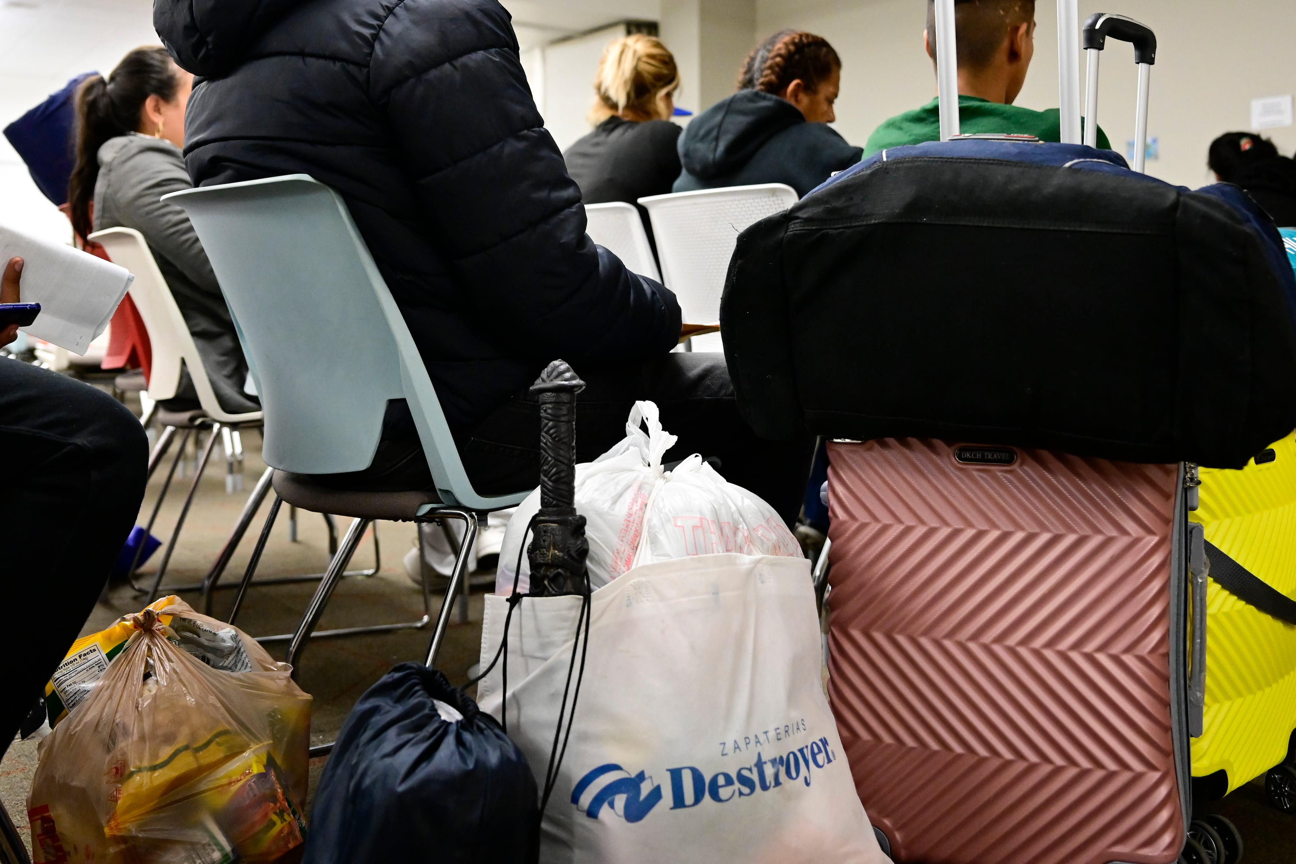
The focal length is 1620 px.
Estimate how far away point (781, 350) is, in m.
1.48
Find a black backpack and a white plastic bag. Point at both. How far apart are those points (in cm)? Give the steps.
Black backpack: at (1020, 311), depth ≈ 135.8 cm
White plastic bag: at (650, 511), depth ≈ 140.9 cm
Offset across the image ≈ 35.6 cm
Depth offset = 140.9 − 135.8 = 5.1 cm
Distance = √(offset across the image² + depth offset²) = √(35.6² + 5.1²) = 36.0 cm
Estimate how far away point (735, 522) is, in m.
1.43
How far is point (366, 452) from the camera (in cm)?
170.8
